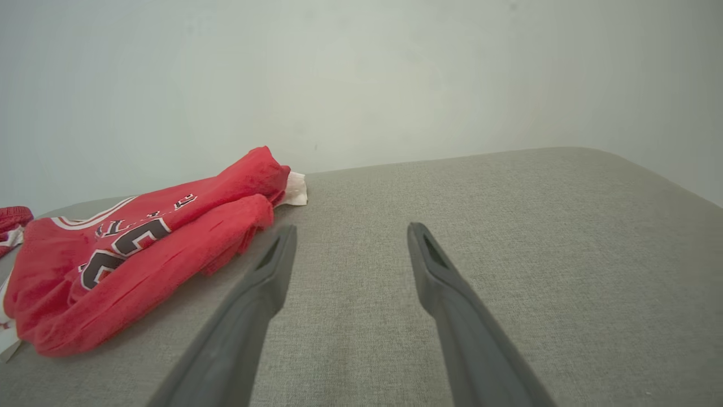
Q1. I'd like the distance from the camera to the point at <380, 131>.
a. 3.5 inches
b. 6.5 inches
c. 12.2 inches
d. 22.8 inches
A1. d

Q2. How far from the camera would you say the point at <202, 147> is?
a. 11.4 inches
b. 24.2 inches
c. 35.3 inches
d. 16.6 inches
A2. b

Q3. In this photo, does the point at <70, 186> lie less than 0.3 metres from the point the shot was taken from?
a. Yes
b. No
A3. b

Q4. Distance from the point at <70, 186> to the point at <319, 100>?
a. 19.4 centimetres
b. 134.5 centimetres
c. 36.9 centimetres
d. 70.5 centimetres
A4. d

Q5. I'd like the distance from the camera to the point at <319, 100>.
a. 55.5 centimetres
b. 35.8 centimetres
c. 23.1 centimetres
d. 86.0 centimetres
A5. a

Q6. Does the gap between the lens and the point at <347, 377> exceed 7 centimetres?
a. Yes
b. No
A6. a

